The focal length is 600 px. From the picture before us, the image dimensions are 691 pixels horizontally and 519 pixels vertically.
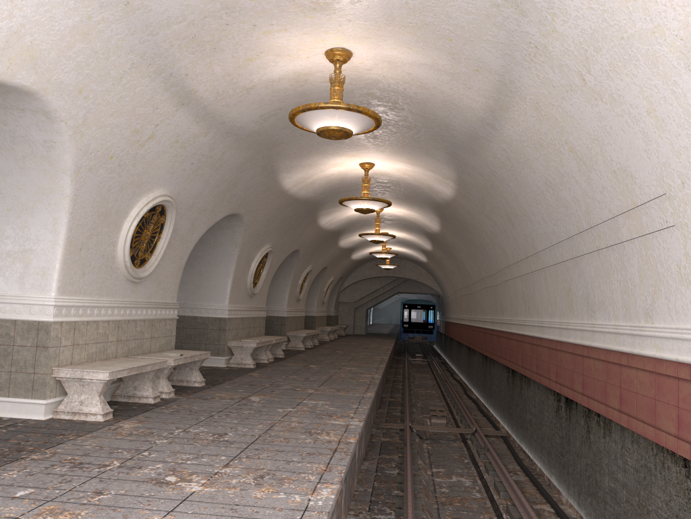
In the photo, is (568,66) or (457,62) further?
(457,62)

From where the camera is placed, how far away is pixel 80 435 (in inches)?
211

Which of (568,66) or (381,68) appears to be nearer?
(568,66)

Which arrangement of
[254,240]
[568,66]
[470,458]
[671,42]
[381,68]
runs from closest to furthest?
1. [671,42]
2. [568,66]
3. [381,68]
4. [470,458]
5. [254,240]

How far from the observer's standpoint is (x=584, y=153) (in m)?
5.45

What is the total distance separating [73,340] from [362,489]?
393 cm

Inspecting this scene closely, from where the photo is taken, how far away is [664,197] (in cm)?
440

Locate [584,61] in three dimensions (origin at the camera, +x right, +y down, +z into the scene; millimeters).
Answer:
(1776, -1465, 4443)

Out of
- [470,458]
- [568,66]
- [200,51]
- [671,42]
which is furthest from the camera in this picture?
[470,458]

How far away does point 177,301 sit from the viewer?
12152 mm

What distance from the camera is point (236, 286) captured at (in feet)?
40.8

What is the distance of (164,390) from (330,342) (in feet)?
49.5

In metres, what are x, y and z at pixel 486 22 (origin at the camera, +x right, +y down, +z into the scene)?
(1.18, -1.97, 4.98)

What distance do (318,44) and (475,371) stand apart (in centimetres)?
1343

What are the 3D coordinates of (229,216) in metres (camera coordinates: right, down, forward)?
(-2.12, -0.78, 10.94)

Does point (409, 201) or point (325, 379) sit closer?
point (325, 379)

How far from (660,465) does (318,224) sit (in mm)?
11770

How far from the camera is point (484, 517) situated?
714 cm

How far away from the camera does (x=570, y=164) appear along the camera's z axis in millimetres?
5888

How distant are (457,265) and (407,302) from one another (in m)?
17.0

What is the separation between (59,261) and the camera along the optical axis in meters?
6.12

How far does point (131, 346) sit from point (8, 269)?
2093 mm

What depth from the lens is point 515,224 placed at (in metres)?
9.13
